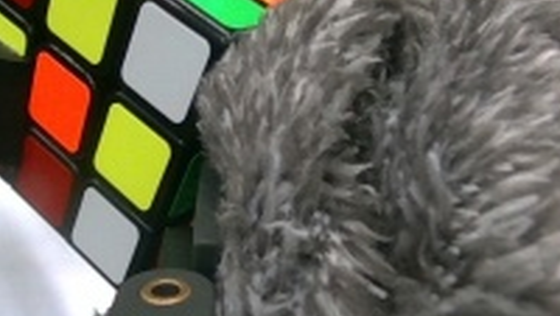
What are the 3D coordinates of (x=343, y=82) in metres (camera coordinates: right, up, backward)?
(0.007, 0.009, -0.073)

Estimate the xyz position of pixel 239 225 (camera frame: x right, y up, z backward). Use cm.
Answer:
(-0.5, -0.8, -7.4)

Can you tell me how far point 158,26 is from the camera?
0.088 metres

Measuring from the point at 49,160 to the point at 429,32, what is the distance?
70mm

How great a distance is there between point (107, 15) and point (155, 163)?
0.078 feet

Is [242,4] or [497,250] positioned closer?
[497,250]

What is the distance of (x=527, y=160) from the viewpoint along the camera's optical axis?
6.7 cm

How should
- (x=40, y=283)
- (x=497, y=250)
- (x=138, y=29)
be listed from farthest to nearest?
(x=40, y=283)
(x=138, y=29)
(x=497, y=250)

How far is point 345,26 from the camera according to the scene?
0.074 m

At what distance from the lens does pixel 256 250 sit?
0.072 m

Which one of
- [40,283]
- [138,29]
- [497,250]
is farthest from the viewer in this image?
[40,283]

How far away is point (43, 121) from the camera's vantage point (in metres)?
0.106

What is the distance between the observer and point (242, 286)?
0.072 m

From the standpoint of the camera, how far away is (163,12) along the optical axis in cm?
8.7

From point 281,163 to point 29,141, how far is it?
5.9 cm

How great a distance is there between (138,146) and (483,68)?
5.2 cm

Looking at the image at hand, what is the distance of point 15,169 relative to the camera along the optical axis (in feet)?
0.378

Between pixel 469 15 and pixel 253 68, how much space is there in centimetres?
2.8

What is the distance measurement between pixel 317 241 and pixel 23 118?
6.6cm

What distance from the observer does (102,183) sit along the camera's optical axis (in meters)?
0.103

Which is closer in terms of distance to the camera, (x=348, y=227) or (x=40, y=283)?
(x=348, y=227)

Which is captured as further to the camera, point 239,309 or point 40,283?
point 40,283

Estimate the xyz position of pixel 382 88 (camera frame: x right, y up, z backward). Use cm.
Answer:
(1.2, 0.9, -7.6)
